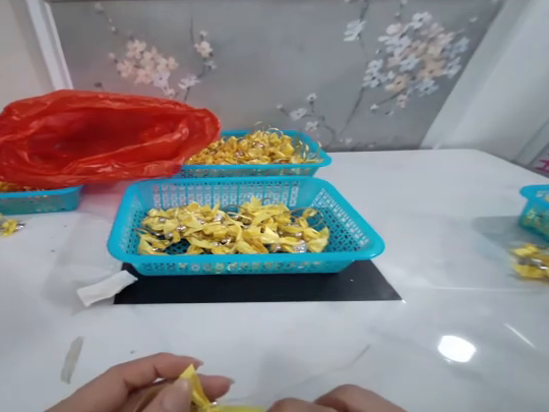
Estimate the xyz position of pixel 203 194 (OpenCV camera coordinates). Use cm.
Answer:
(-10.2, -2.3, 46.3)

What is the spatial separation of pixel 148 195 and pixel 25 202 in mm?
188

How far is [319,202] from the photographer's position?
47.5 cm

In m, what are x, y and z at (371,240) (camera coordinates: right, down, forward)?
(0.096, 0.048, 0.379)

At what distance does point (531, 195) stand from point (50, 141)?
728 millimetres

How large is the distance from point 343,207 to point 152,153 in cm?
26.9

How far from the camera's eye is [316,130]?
2.394 feet

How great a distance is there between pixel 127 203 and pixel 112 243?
9.4 centimetres

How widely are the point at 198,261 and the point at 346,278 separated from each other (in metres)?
0.168

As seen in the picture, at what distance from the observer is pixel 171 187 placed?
45.1 centimetres

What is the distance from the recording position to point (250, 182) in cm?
48.1

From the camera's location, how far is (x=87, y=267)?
34.0 cm

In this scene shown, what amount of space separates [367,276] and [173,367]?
0.285 m

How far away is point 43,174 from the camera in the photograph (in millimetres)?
381

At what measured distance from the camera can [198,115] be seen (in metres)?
0.483

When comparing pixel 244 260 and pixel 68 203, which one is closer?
pixel 244 260

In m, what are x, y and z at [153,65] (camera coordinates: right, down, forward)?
(-0.208, -0.326, 0.541)

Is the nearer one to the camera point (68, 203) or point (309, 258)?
point (309, 258)

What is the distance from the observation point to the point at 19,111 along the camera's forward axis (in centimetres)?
37.9

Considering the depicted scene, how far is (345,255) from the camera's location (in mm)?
377
